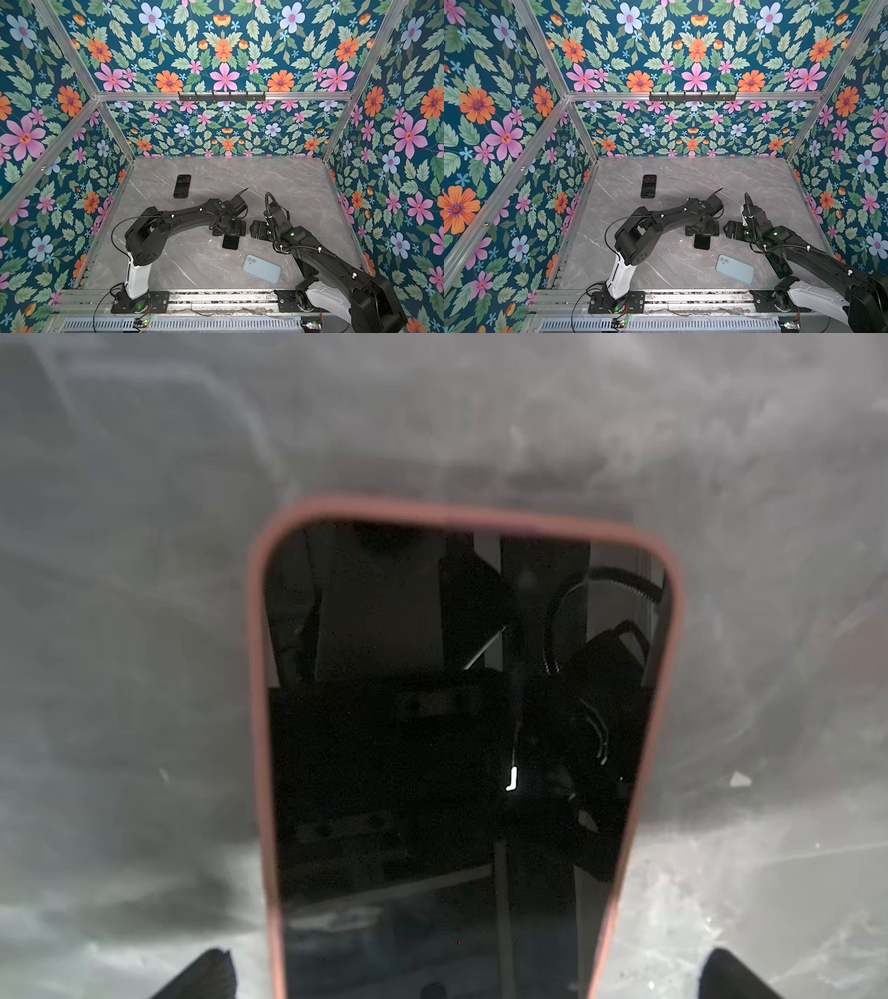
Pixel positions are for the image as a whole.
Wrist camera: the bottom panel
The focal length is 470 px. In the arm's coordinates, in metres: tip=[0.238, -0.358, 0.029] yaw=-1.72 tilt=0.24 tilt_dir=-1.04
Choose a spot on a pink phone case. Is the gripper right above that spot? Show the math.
Pink phone case: at (257, 717)
Going straight down, the gripper lands at: (451, 910)
Offset right in the image: about -0.037 m
Offset up in the image: about 0.048 m
Image right, in the arm's axes = (cos(yaw), sin(yaw)) = (cos(-1.72), sin(-1.72)) = (-0.149, -0.989)
Image up, in the arm's axes = (-sin(yaw), cos(yaw)) = (0.989, -0.149)
Move = offset right * image right + offset up * image up = -0.037 * (-0.149, -0.989) + 0.048 * (0.989, -0.149) = (0.053, 0.029) m
New position = tip + move = (0.238, -0.358) + (0.053, 0.029) = (0.291, -0.329) m
Distance to move = sqrt(0.053^2 + 0.029^2) = 0.060 m
Lined up (within 0.02 m)? 0.060 >= 0.02, so no
